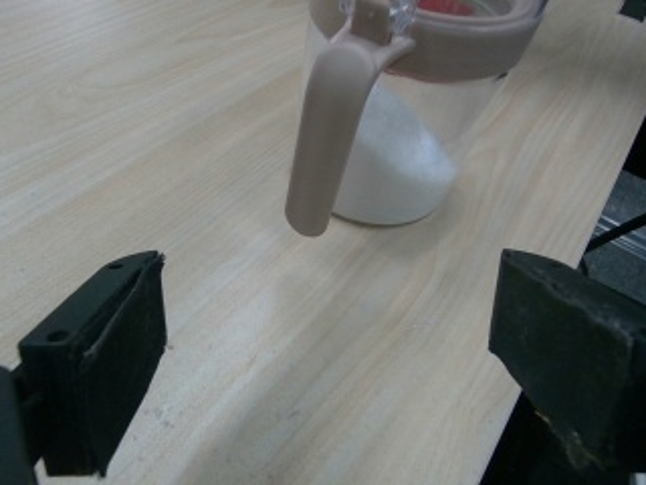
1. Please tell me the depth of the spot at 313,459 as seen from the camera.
0.138 m
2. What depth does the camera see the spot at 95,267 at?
0.169 m
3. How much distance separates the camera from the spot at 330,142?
0.134 m
